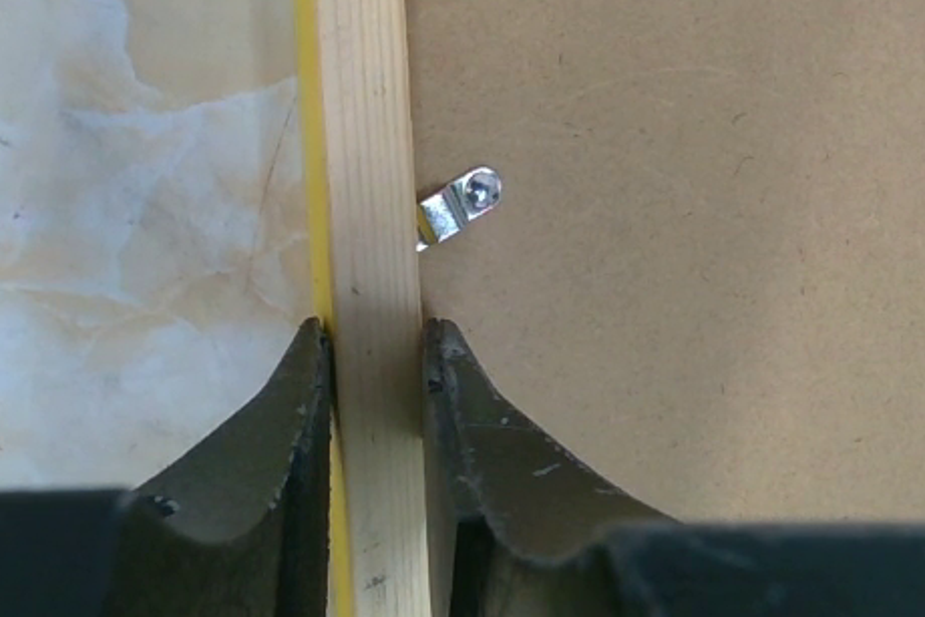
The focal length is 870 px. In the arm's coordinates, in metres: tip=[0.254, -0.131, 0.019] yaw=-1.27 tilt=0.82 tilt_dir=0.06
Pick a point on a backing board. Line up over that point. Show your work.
Backing board: at (825, 151)
Spot straight below the gripper: (384, 344)
Offset right in the picture ~ 0.092 m
Offset up in the picture ~ 0.034 m
Picture right, in the arm's axes = (cos(yaw), sin(yaw)) = (cos(-1.27), sin(-1.27)) = (0.296, -0.955)
Picture up, in the arm's axes = (-sin(yaw), cos(yaw)) = (0.955, 0.296)
Move = offset right * picture right + offset up * picture up = 0.092 * (0.296, -0.955) + 0.034 * (0.955, 0.296) = (0.060, -0.078) m
New position = tip + move = (0.254, -0.131) + (0.060, -0.078) = (0.314, -0.209) m
Distance to move = sqrt(0.060**2 + (-0.078)**2) = 0.098 m
Lined up before the move (within 0.02 m)? 0.098 >= 0.02, so no
